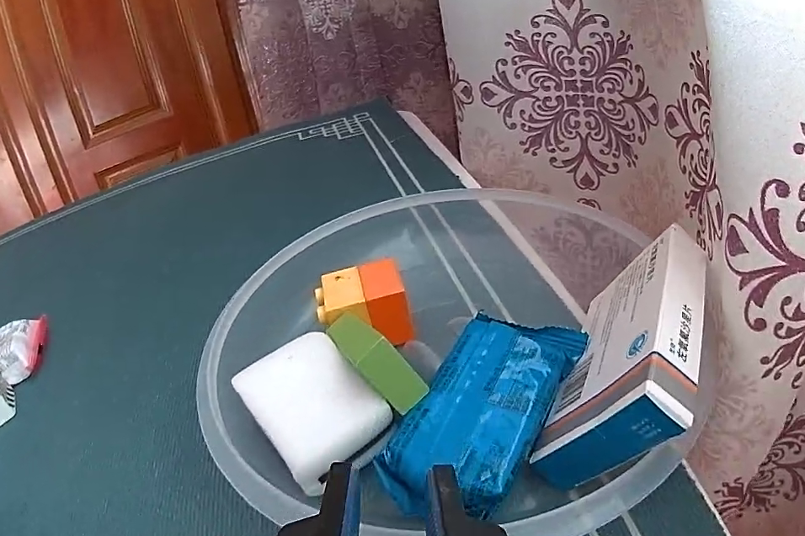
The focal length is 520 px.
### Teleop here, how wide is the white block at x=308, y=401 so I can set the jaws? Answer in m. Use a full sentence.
To fit around the white block at x=308, y=401, the fingers should spread 0.043 m.

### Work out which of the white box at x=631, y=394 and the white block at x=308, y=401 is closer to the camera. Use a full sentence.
Between the white box at x=631, y=394 and the white block at x=308, y=401, the lens is nearest to the white box.

